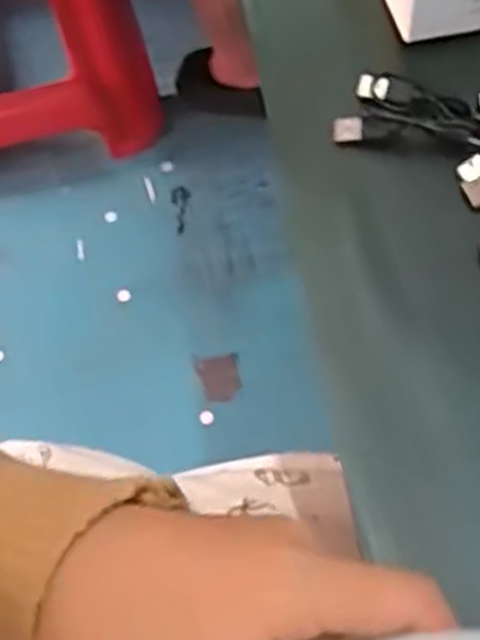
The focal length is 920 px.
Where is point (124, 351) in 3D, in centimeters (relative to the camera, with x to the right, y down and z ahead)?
(-14.3, 3.6, 120.5)

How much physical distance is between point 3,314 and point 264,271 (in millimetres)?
338

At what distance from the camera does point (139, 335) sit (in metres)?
1.203

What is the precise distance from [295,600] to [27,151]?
1116 mm

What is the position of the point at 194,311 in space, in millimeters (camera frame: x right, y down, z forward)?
(-56, -13, 1193)

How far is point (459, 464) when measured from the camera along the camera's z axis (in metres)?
0.394

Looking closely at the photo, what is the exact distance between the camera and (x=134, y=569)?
0.931 feet

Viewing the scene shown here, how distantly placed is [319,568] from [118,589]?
5.7 cm

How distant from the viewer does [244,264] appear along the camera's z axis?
1.188 m

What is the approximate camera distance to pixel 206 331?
3.917 feet

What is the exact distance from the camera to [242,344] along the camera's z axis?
1.189 m

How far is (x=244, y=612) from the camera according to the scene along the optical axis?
278 millimetres

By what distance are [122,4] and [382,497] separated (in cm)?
81.5

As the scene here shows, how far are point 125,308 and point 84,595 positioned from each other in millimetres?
934

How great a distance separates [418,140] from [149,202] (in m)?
0.874

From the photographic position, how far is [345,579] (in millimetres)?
279

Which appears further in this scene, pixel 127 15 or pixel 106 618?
pixel 127 15

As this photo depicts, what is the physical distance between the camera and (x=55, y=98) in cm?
112.8

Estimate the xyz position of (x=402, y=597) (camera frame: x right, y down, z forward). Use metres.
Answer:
(0.047, 0.078, 0.276)
